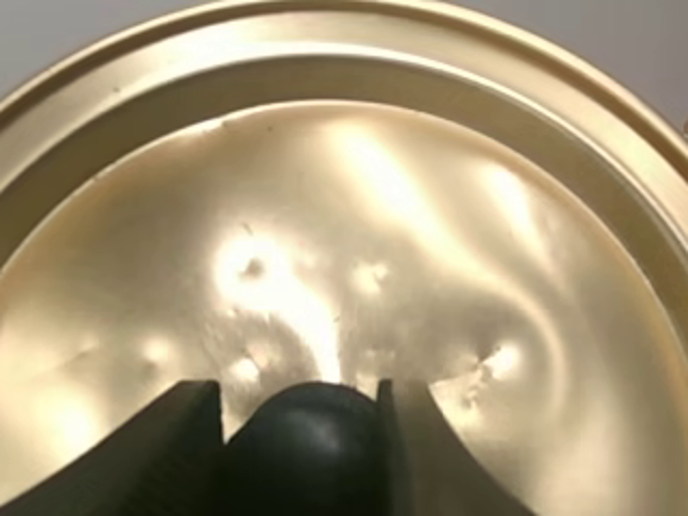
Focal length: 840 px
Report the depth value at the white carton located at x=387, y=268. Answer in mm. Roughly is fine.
Not in this picture.
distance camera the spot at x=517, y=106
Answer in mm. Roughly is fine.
Approx. 145 mm.
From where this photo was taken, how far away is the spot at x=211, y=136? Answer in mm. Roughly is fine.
Approx. 155 mm.
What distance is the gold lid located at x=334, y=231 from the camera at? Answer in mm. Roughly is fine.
Approx. 150 mm.
